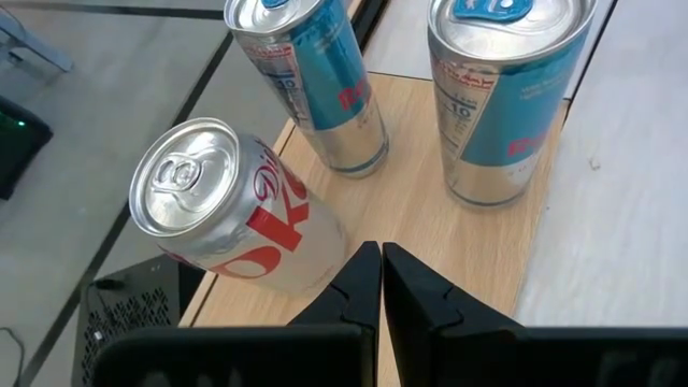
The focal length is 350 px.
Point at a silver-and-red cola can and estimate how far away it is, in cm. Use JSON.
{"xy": [230, 213], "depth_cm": 13.2}
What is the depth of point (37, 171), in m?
1.87
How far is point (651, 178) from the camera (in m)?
0.24
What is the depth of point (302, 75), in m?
0.16
